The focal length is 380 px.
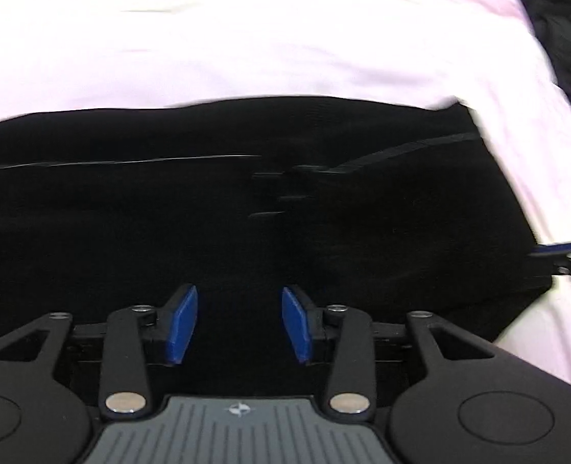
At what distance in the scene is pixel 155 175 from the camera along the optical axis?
0.272 metres

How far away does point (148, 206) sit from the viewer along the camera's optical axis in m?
0.261

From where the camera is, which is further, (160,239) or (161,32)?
(161,32)

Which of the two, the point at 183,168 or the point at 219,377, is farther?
the point at 183,168

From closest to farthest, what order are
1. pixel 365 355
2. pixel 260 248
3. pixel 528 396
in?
pixel 528 396
pixel 365 355
pixel 260 248

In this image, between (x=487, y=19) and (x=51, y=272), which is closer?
(x=51, y=272)

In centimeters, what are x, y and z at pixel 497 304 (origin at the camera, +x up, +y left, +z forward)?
(-6.0, -17.2, 26.5)

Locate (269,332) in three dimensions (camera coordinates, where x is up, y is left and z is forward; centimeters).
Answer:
(-6.2, 0.9, 22.7)

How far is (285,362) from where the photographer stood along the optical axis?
221 millimetres

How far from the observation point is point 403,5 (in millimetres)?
548

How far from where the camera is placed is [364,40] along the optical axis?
1.575 ft

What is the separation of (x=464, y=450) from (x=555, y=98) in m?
0.703

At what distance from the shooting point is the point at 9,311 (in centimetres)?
19.8

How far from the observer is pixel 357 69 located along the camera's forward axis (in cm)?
43.9

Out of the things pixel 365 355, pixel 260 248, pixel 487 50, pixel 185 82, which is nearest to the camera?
pixel 365 355

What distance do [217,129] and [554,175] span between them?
45.2cm

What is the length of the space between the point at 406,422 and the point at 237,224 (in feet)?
0.732

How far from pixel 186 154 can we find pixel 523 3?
101.5 cm

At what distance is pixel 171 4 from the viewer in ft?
1.397

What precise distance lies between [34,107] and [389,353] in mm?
374

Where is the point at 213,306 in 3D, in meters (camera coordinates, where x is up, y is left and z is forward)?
(-0.047, 0.044, 0.230)

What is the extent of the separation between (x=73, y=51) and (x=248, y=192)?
28.3 centimetres

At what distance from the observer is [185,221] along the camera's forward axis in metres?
0.263
